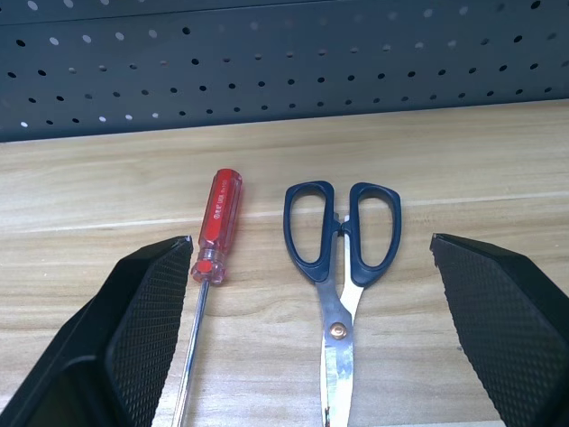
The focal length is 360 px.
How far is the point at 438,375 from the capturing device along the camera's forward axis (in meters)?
0.195

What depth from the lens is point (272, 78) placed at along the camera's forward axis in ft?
0.950

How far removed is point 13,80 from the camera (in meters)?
0.292

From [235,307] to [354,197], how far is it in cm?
11.2

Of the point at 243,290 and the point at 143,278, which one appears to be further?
the point at 243,290

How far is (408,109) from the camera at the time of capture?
1.033 feet

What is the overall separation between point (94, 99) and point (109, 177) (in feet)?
0.236

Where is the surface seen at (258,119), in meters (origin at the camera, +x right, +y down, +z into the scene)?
(-0.024, -0.085, 0.324)

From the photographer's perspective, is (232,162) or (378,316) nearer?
(378,316)

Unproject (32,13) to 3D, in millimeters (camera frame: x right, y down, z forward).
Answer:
(-175, -140, 246)

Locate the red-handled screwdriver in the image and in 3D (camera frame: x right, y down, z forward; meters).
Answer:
[217, 227], at (-0.044, 0.009, 0.237)

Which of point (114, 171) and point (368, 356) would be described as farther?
point (114, 171)

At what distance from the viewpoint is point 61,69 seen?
11.16 inches

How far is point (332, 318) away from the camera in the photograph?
21.0cm

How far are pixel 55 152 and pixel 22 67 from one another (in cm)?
7.3

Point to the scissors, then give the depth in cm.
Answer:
(336, 327), 21.1 cm

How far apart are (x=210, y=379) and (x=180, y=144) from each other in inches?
7.72

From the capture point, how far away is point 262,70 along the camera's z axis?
0.283 metres

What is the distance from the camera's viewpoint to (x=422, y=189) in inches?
10.50
